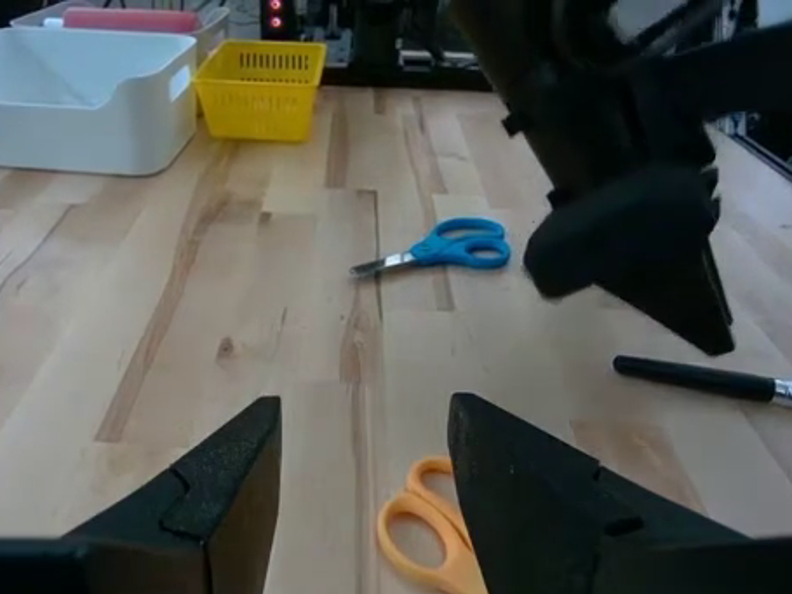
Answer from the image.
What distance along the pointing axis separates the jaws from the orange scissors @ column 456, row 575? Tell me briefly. The approach-axis offset between the TCP and the orange scissors @ column 456, row 575 is 6.3 centimeters.
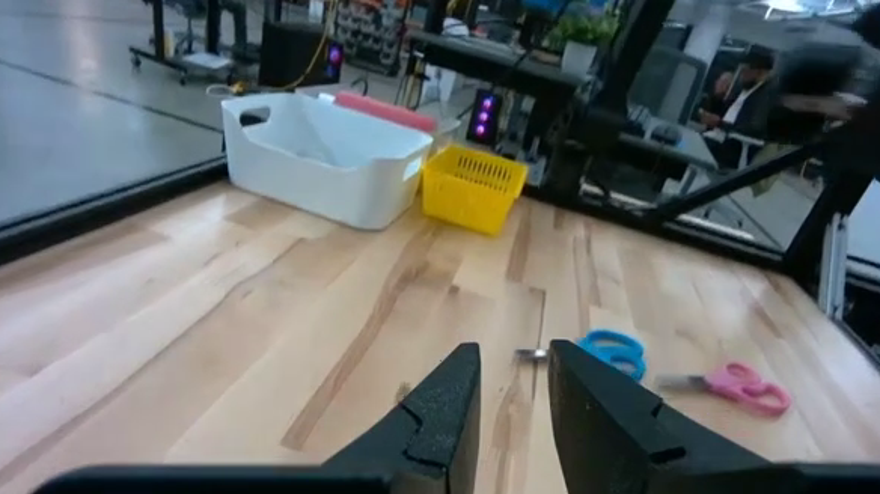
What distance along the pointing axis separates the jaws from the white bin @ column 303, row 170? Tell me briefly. The approach-axis offset between the TCP and the white bin @ column 303, row 170 is 38.8 centimeters.
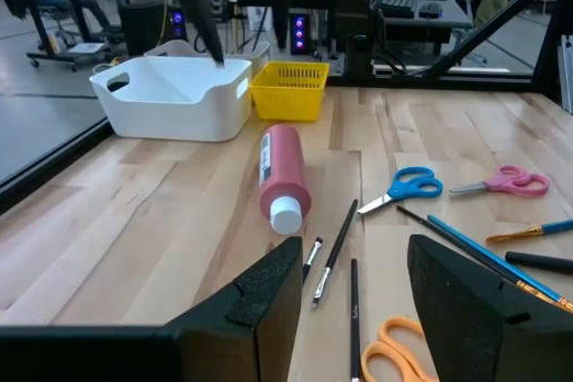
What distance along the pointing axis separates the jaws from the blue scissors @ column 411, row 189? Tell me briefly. The approach-axis offset between the TCP and the blue scissors @ column 411, row 189 is 27.2 centimeters.
